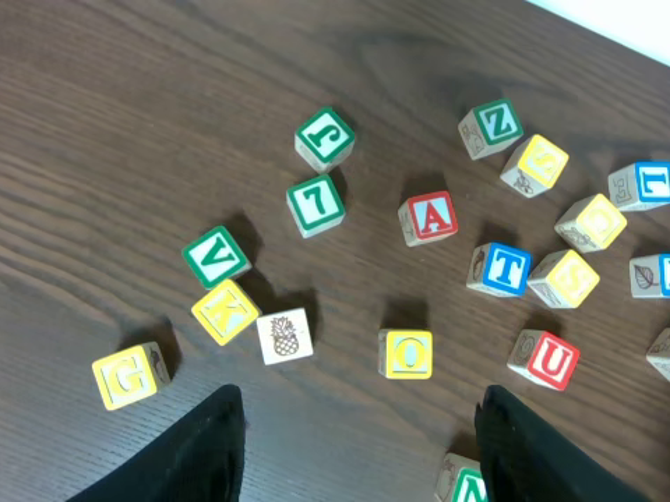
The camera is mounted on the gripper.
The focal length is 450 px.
From the camera, how far is point 475,144 (cm)? Roughly is fine.
Answer:
32
dist point 475,144 to point 545,117 (cm)? Roughly is fine.
Answer:
7
Now find how far point 645,278 is from point 11,67. (Unit: cm) Roughly is fine.
Answer:
47
What's the camera depth reading for point 151,379 (cm)? Roughly is fine.
Answer:
27
Estimate how far from the lens point 526,307 is. (Unit: cm) Roughly is fine.
Answer:
33
Please report the distance between the lens and point 645,278. (Unit: cm) Roughly is fine.
Answer:
32
